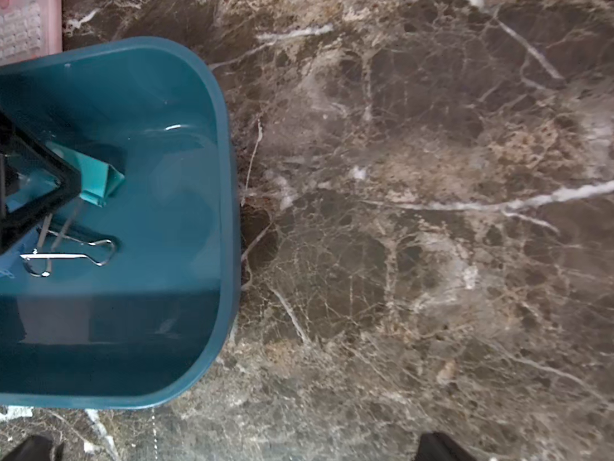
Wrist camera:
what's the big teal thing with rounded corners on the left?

a plastic bin or tray

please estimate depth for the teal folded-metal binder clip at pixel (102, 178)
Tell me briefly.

Roughly 21.6 cm from the viewpoint.

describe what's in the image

A teal plastic tray holding binder clips and a black angular object sits on a brown marbled surface with white veins, with part of a pink object at the top left corner.

